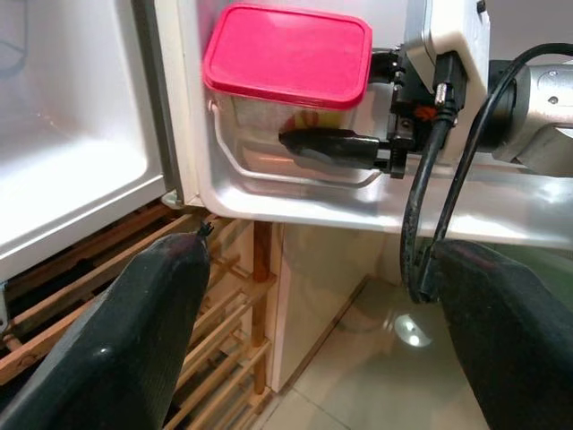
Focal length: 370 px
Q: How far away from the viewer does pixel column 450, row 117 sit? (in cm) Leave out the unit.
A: 17.8
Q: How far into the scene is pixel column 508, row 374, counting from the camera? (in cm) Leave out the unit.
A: 6.7
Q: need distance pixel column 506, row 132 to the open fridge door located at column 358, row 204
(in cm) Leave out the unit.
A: 11.1
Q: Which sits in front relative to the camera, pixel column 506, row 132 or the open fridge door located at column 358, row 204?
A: pixel column 506, row 132
